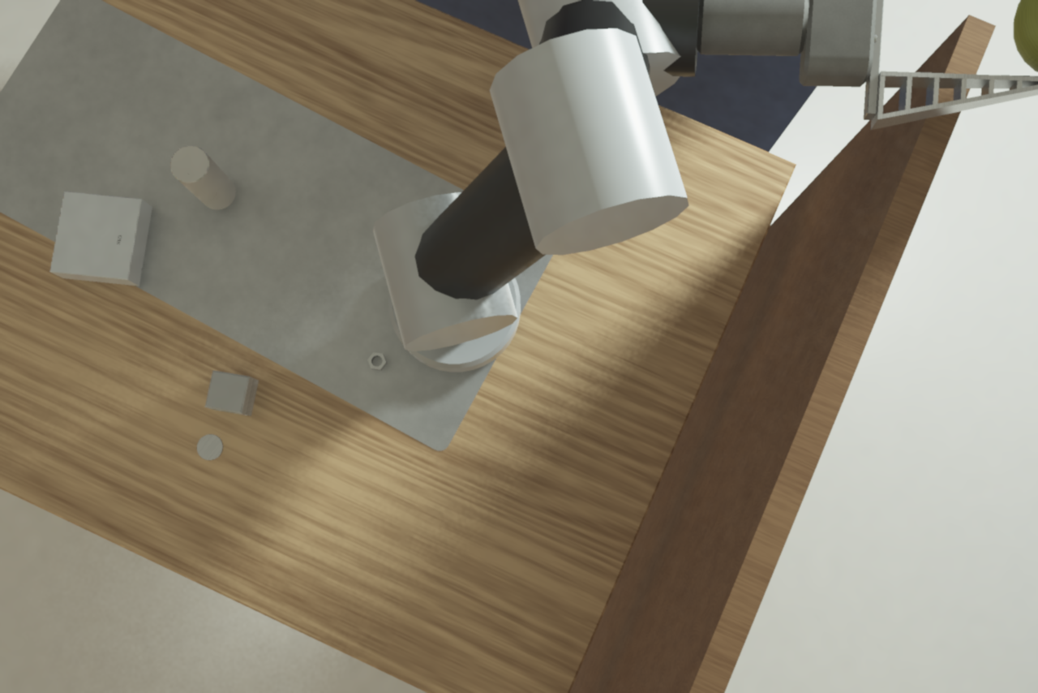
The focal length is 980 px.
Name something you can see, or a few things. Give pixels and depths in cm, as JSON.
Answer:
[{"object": "cylinder", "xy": [203, 177], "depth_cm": 90.0}, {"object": "cube", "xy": [231, 393], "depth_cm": 92.3}]

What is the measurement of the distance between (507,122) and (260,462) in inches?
19.76

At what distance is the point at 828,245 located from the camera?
31.68 inches

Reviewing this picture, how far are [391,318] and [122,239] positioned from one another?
27.4 centimetres

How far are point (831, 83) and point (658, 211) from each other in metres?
0.17

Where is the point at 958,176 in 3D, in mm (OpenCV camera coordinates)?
(860, -332, 1910)

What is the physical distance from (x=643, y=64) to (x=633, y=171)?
79mm

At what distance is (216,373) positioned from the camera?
36.44 inches

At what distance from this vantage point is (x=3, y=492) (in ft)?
5.96

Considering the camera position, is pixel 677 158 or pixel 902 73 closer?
pixel 902 73

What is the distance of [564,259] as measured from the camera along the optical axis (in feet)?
3.21

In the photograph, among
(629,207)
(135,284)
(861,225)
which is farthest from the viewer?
(135,284)

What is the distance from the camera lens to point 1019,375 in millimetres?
1852

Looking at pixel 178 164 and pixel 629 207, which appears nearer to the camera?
pixel 629 207

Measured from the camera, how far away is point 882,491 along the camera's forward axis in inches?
71.65

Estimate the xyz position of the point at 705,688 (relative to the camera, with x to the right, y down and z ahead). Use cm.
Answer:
(11.7, 21.4, 61.2)

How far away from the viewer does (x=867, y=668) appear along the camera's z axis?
177.3 cm

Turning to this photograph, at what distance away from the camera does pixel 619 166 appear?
54.9 centimetres
